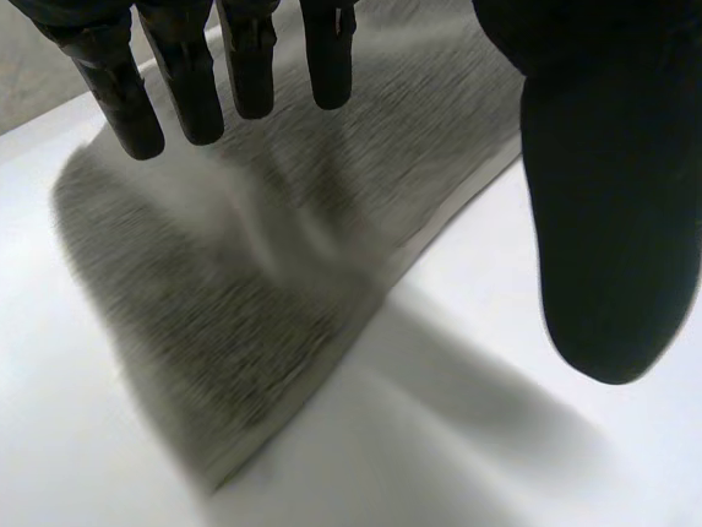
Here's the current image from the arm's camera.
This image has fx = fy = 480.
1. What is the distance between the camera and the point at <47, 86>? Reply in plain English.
602 millimeters.
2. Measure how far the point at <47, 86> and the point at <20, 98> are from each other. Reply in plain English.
approx 35 millimeters
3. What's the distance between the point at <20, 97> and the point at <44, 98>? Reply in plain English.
About 26 millimeters apart.
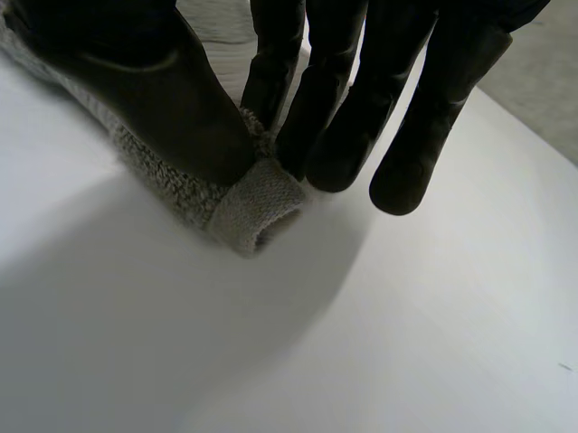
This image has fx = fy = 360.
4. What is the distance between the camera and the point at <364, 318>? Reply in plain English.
205 millimeters.
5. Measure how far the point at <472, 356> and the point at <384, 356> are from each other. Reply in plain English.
approx 72 millimeters
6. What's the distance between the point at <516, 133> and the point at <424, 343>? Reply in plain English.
About 424 millimeters apart.
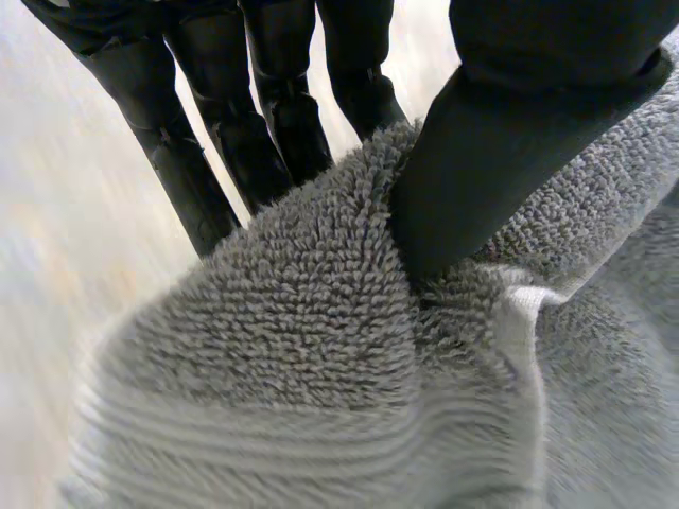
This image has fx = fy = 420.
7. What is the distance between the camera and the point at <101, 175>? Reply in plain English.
501 millimeters.
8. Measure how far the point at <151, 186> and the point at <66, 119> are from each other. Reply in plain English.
approx 122 millimeters
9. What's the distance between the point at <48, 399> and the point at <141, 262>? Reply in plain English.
About 176 millimeters apart.
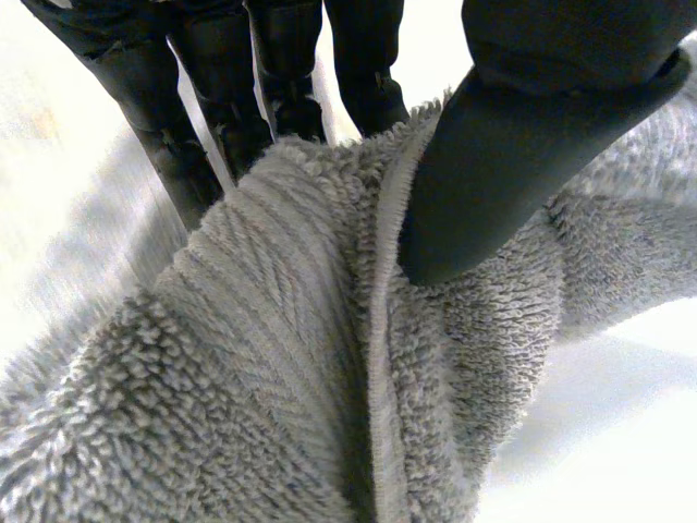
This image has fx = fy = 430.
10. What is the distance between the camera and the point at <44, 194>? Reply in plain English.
532 millimeters.
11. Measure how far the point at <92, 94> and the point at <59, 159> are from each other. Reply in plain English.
approx 93 millimeters
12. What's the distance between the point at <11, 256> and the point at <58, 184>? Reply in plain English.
About 106 millimeters apart.
